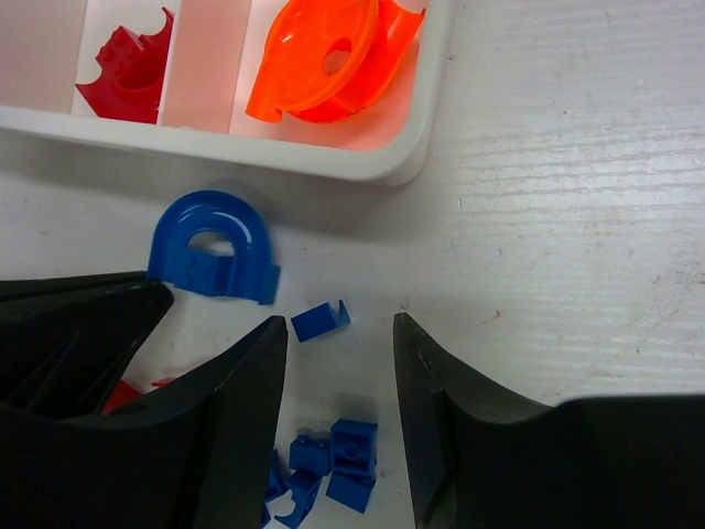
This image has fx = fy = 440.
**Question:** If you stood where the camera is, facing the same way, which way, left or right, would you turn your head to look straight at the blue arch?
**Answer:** left

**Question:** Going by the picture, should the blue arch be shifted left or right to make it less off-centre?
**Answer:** right

